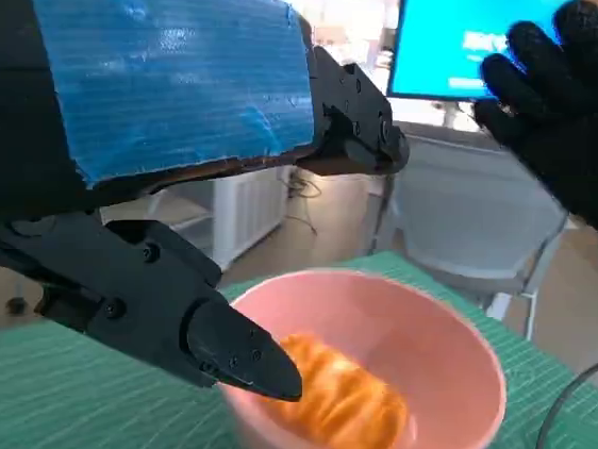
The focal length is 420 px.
(1) dist the point at (405, 79) to the point at (597, 50)? I need it in inches.
Solution: My estimate is 42.4 inches.
(2) How far back from the lens is the point at (474, 316)? I need it in inches.
Solution: Looks like 19.9 inches.
(3) For this image, determine the depth of the point at (209, 421). I need it in inches.
Solution: Around 13.1 inches.
(4) is the camera less than 4 inches away from the point at (597, 50)
Solution: no
(5) Depth of the point at (405, 79) from the viewer? I need it in inches.
Solution: That's 48.7 inches.
(6) Figure out whether the point at (569, 313) or the point at (468, 405) is nearer the camera.
Solution: The point at (468, 405), by the look of it.
